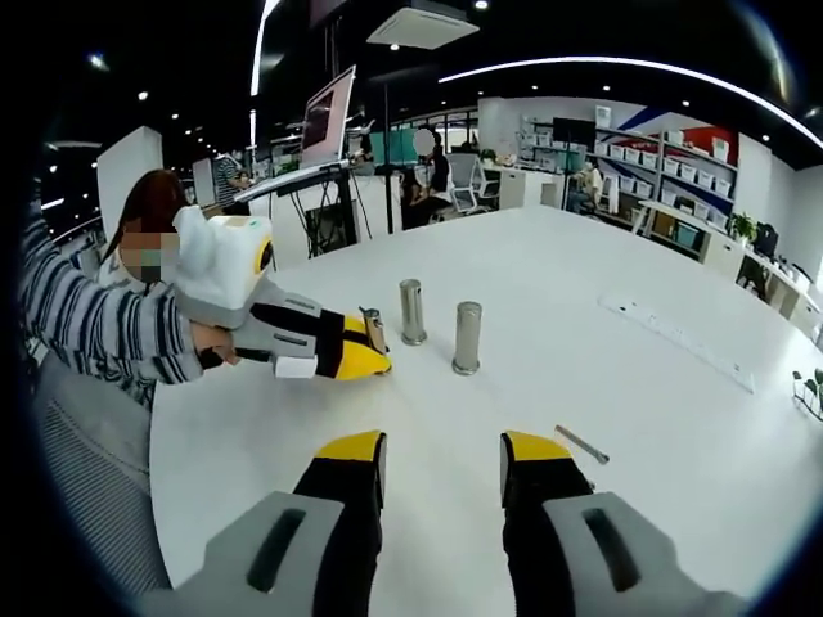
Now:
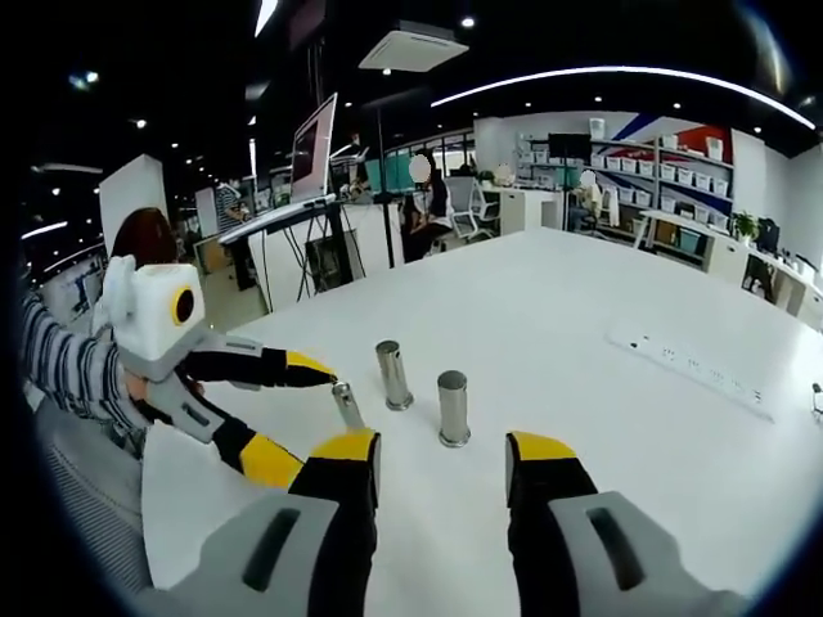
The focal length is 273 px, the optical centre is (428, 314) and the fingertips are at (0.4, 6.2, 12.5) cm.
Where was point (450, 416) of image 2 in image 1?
[464, 343]
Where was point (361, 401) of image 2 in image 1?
[385, 330]
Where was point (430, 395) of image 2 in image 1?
[442, 331]
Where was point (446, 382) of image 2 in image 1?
[464, 309]
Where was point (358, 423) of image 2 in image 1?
[381, 349]
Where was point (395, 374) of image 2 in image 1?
[414, 310]
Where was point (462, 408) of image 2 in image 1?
[475, 336]
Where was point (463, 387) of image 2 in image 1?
[478, 315]
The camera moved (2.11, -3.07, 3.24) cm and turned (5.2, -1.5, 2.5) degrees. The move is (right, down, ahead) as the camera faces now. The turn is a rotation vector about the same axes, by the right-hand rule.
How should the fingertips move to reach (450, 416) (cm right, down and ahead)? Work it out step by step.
Same point in image 1: (464, 343)
Lens distortion: too large to triangulate
Estimated depth ≈ 18.4 cm
Right of the camera ≈ 1.6 cm
Down from the camera ≈ 7.2 cm
Offset = (right, down, depth) - fingertips = (1.6, 7.2, 18.4) - (0.4, 6.2, 12.5) = (1.2, 1.0, 5.9) cm
Between the fingers? no
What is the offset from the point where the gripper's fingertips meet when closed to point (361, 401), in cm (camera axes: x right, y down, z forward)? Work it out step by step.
Same point in image 1: (385, 330)
Lens distortion: too large to triangulate
Estimated depth ≈ 25.0 cm
Right of the camera ≈ -6.4 cm
Down from the camera ≈ 8.5 cm
Offset = (right, down, depth) - fingertips = (-6.4, 8.5, 25.0) - (0.4, 6.2, 12.5) = (-6.8, 2.3, 12.5) cm
Between the fingers? no
